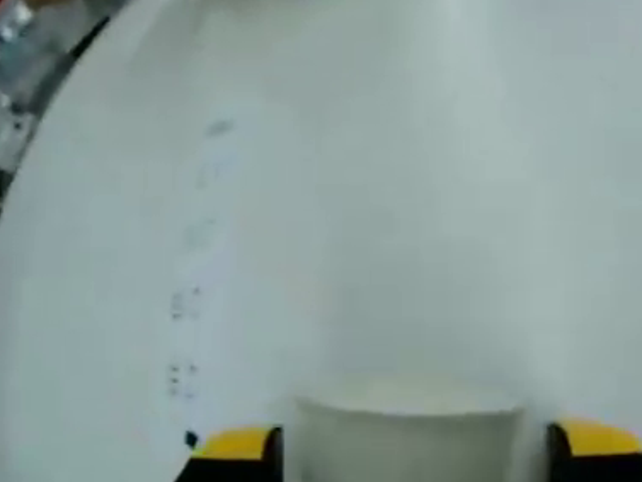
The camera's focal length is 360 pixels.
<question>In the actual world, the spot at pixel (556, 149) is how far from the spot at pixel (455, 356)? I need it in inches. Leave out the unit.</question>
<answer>4.7</answer>
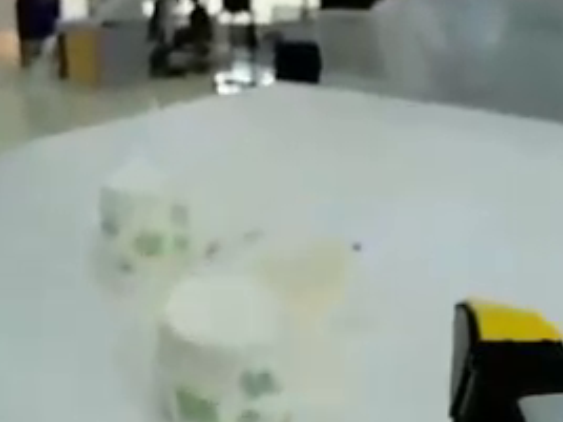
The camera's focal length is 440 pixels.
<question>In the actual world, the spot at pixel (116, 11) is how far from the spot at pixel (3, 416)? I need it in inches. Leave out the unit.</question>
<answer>223.3</answer>
